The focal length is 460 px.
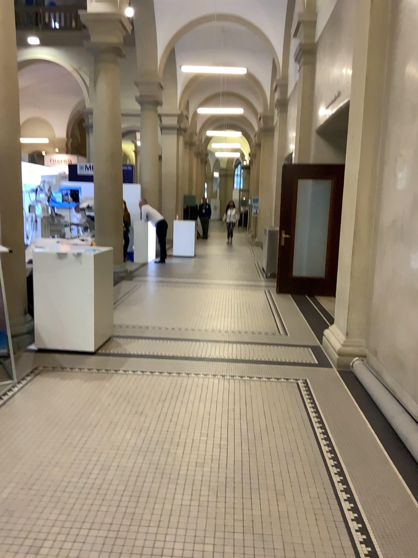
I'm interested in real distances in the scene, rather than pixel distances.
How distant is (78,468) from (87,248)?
8.01ft

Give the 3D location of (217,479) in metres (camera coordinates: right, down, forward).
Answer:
(0.05, 1.11, 2.50)

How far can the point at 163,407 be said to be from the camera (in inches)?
130

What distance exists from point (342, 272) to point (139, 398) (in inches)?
92.3

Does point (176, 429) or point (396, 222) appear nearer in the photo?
point (176, 429)

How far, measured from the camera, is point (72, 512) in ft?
7.22

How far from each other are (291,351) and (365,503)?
7.60ft

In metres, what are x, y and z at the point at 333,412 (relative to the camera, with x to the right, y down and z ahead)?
(0.90, 1.00, 3.33)

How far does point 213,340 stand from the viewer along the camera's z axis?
4.81m

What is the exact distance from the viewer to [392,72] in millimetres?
3750

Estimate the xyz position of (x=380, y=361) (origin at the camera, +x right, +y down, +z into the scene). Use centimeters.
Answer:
(144, 74, 388)

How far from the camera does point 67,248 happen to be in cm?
454

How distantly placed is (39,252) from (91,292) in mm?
645

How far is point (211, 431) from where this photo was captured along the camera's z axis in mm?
2992

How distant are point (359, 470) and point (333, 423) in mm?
574

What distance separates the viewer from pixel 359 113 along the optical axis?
420 centimetres

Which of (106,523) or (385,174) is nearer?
(106,523)

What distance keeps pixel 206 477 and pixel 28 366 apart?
6.98 feet

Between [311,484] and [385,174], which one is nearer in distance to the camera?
[311,484]

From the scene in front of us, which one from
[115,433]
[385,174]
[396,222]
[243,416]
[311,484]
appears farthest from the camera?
[385,174]

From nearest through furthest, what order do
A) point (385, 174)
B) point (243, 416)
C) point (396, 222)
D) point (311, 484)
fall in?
point (311, 484) → point (243, 416) → point (396, 222) → point (385, 174)

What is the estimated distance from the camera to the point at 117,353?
4418mm

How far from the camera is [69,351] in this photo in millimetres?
4488
